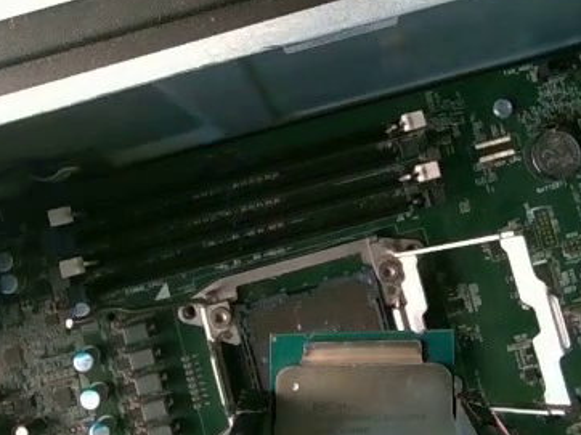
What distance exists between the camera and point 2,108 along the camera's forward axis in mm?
117

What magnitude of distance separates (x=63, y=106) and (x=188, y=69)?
24 mm

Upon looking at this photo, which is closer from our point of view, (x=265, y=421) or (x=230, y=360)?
(x=265, y=421)

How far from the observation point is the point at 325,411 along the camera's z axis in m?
0.15

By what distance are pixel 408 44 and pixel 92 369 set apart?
181 mm

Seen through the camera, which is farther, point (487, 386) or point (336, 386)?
point (487, 386)

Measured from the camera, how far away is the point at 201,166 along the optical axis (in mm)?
264

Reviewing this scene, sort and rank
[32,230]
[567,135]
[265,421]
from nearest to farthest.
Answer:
[265,421], [567,135], [32,230]

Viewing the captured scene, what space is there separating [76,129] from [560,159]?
0.600 feet

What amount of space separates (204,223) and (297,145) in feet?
0.16

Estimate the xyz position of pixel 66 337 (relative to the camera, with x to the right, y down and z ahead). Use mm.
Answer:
(-91, 49, 269)

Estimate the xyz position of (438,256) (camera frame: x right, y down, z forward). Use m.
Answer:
(0.061, 0.016, 0.258)

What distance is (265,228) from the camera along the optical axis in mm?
261

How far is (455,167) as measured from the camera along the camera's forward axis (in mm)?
258

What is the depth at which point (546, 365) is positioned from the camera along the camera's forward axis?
0.675ft

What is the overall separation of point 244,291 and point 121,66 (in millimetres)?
159

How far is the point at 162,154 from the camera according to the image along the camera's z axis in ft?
0.87

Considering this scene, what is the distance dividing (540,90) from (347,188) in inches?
3.57

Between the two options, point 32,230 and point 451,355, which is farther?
point 32,230

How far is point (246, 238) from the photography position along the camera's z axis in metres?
0.26

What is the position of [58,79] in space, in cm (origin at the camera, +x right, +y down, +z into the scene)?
(-4.2, -2.5, 11.6)

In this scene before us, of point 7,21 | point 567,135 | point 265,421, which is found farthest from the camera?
point 567,135

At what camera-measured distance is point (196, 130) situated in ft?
0.81
